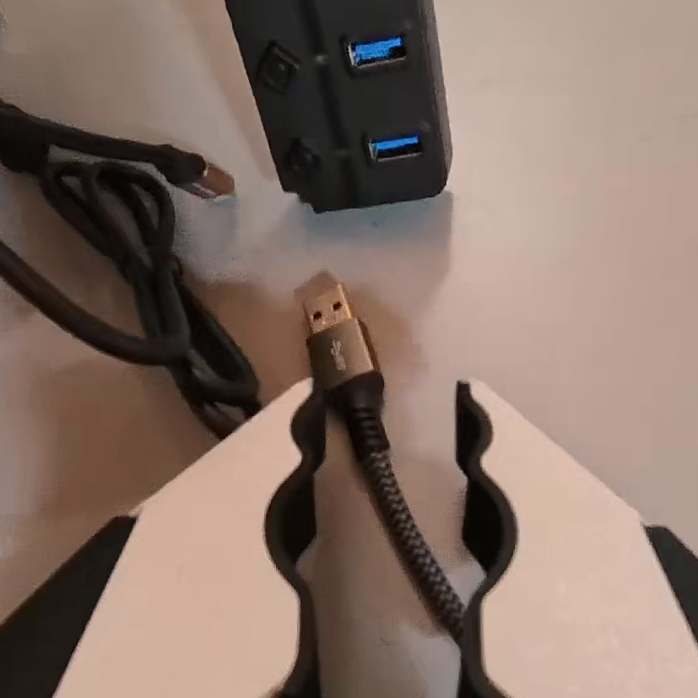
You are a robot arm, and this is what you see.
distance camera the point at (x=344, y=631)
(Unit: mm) Close to 152 millimetres.
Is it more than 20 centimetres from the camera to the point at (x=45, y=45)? yes
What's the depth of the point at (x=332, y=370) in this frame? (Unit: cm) Its depth is about 17.5 centimetres.
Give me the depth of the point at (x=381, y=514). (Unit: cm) Looks like 16.4 centimetres.
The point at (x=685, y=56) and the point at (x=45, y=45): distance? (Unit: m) ~0.213 metres
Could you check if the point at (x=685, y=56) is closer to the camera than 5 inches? no
